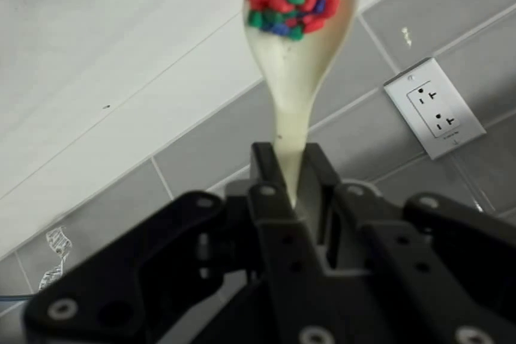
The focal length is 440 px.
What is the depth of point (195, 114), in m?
0.704
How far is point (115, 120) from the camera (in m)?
0.771
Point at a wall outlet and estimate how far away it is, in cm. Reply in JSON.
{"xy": [435, 109], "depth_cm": 54.8}
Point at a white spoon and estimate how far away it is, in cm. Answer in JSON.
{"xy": [293, 74], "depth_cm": 15.0}
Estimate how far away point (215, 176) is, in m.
0.697
